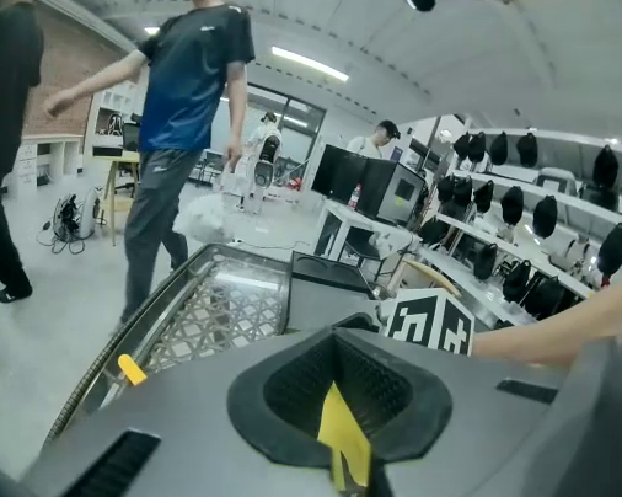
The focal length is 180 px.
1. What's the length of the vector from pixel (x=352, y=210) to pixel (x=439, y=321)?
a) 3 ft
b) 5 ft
b)
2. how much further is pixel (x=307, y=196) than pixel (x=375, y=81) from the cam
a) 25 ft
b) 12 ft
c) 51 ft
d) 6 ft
d)
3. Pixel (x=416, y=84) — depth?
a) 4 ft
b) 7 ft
b)
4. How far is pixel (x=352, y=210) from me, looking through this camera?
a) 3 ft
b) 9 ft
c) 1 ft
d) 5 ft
d)
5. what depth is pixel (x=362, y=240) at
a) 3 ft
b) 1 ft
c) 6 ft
c)
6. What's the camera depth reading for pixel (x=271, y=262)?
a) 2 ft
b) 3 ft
a)
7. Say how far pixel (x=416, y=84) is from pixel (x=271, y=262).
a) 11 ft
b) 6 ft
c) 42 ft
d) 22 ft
a)
